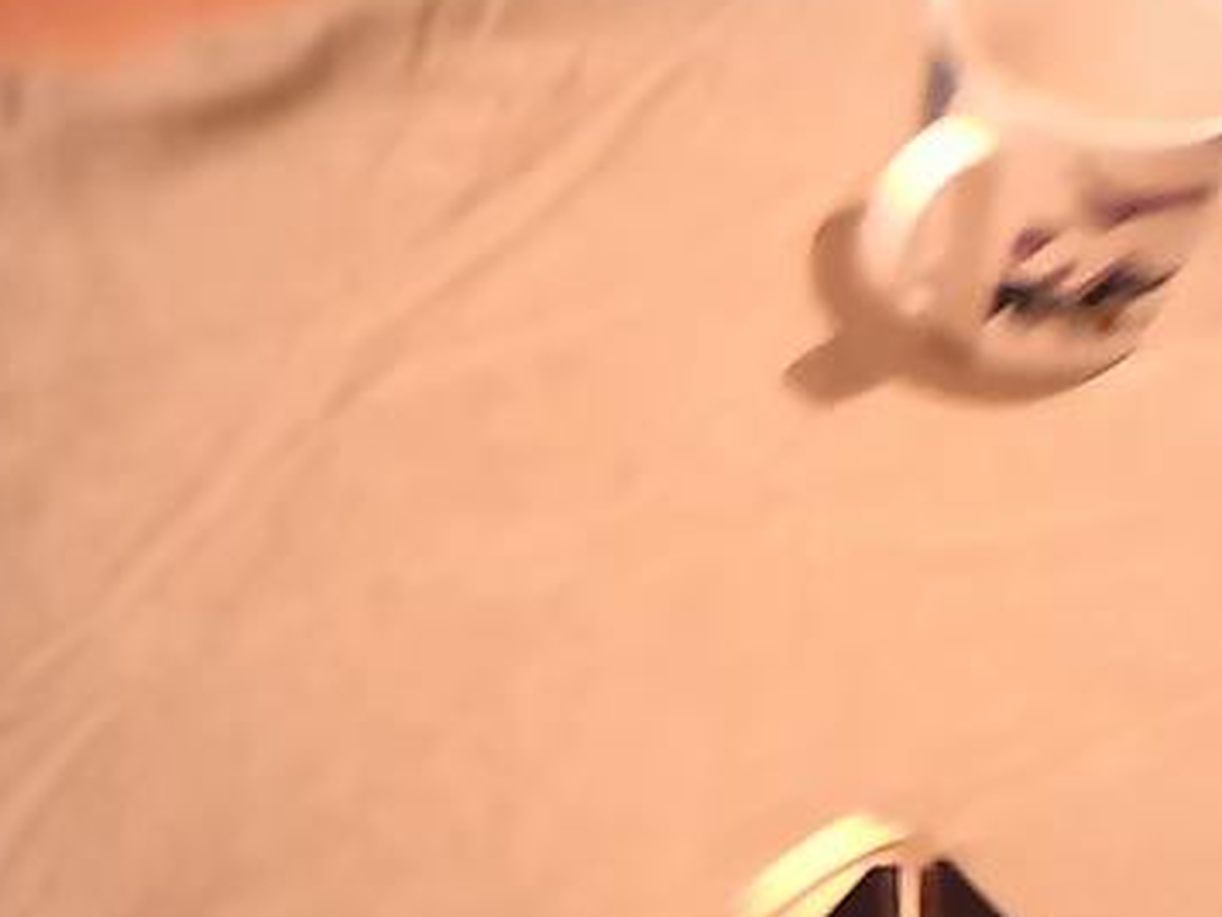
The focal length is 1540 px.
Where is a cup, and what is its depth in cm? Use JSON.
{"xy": [1103, 66], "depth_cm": 40.4}
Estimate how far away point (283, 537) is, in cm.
33.0
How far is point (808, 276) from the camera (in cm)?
40.9
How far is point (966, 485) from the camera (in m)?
0.371
